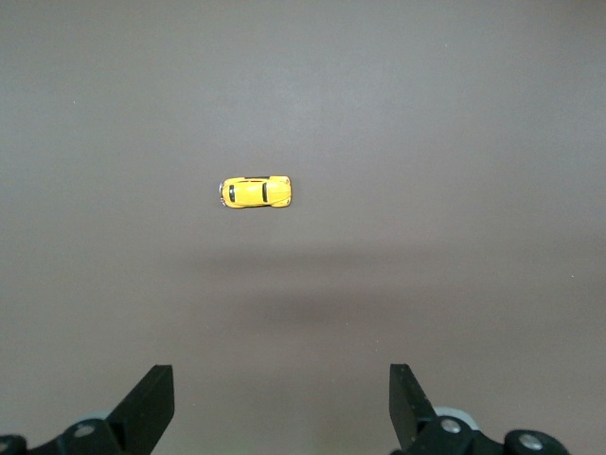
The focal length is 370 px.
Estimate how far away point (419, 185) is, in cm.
57.9
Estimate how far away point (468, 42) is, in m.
0.54
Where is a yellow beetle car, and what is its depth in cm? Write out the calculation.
Position in the image: (240, 191)
Edges: (220, 193), (291, 191)
Apparent size = √((291 − 220)² + (193 − 191)²) = 71 px
Actual size ≈ 10.9 cm
Depth = focal length × actual size ÷ apparent size = 370 × 10.9 ÷ 71 = 56.8 cm
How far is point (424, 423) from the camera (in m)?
0.11
